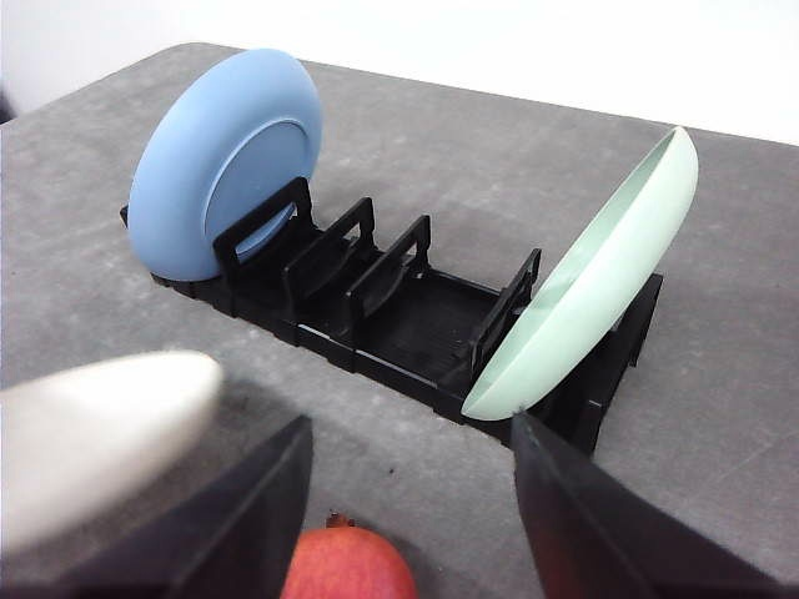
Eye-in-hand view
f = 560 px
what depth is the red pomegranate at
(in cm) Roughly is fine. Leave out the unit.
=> 26
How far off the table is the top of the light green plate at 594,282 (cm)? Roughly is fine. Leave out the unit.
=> 19
